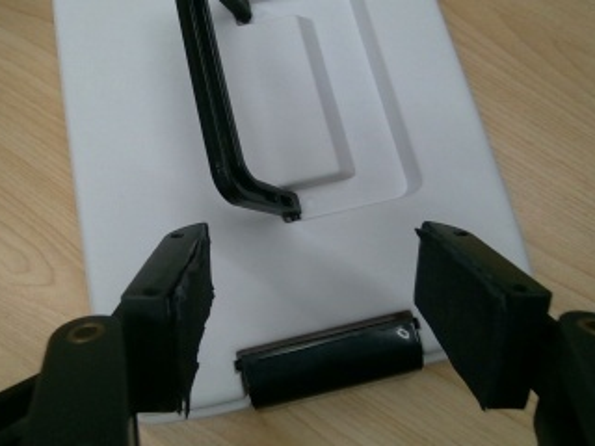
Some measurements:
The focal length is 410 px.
For the black latch located at [331, 361] versus the lid located at [166, 138], the deeper object is the lid.
Measured from the camera, the spot at [462, 19] is 8 inches away.
Depth-wise, of the spot at [274, 402] and the spot at [26, 225], the nearer is the spot at [274, 402].
